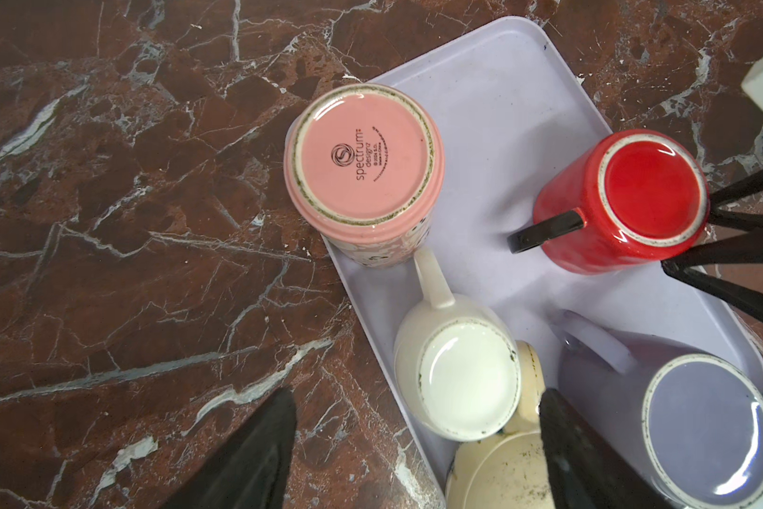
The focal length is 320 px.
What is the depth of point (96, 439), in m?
0.240
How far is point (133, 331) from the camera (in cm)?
25.6
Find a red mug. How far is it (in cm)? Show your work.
Pixel: (621, 210)
Edge pixels: (592, 148), (620, 269)
Apparent span = sqrt((620 - 592)^2 + (269 - 148)^2) = 124 px
True span: about 7.8 cm
Distance from the camera = focal length * true span / apparent span = 320 * 7.8 / 124 = 20.1 cm
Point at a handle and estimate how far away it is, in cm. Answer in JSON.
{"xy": [574, 330], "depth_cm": 21.2}
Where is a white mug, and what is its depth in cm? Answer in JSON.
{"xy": [455, 347], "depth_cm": 16.0}
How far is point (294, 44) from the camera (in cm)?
31.4
